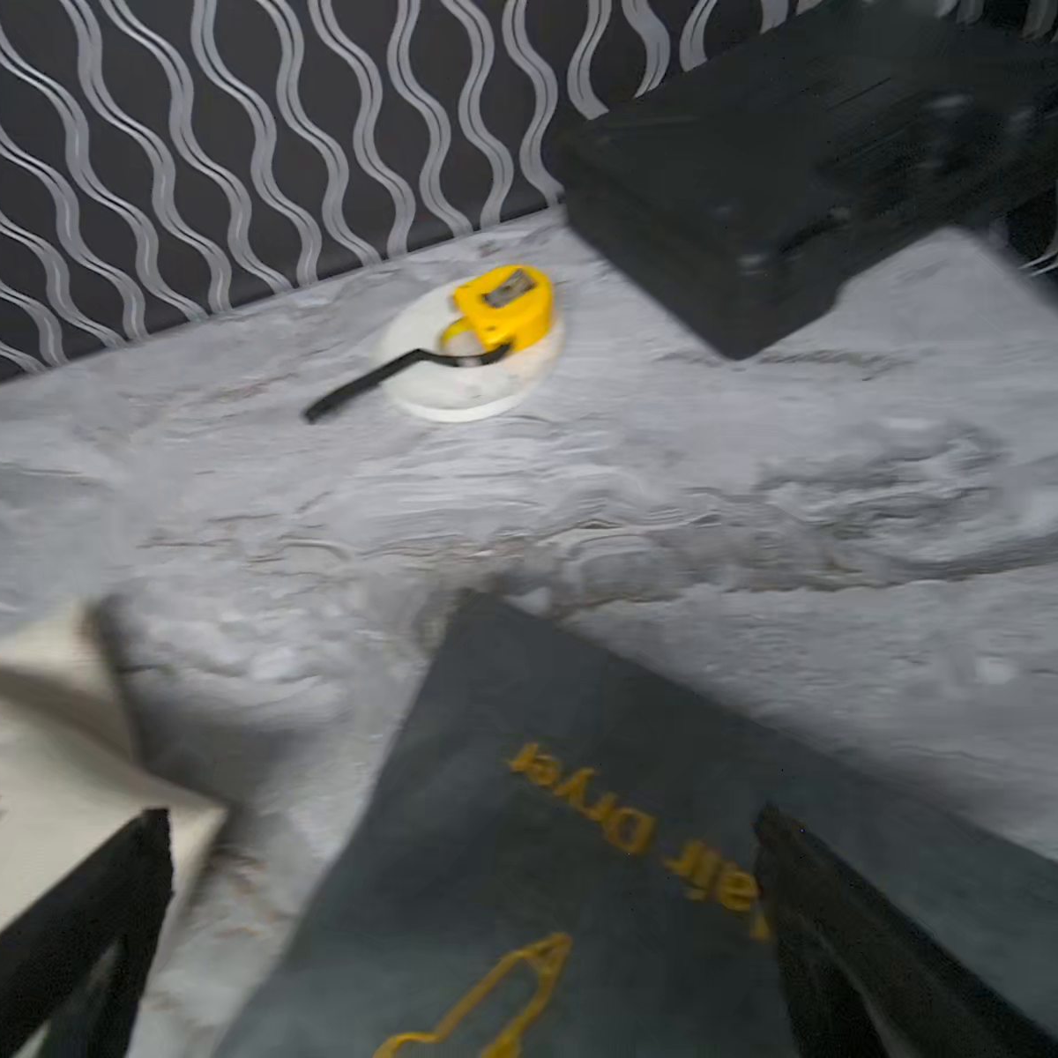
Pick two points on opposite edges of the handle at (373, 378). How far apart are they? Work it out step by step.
Real size: about 8.8 cm
Opposite edges: (304, 418), (423, 350)
Size in pixels = sqrt((423 - 304)^2 + (418 - 350)^2) = 137 px
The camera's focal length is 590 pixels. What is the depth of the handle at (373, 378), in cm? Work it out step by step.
Distance = focal length * real size / size in pixels = 590 * 8.8 / 137 = 37.9 cm
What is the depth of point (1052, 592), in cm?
23.6
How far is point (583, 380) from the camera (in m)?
0.360
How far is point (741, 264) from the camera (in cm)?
29.9
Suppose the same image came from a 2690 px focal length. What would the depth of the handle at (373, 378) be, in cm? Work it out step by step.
Distance = focal length * real size / size in pixels = 2690 * 8.8 / 137 = 172.8 cm
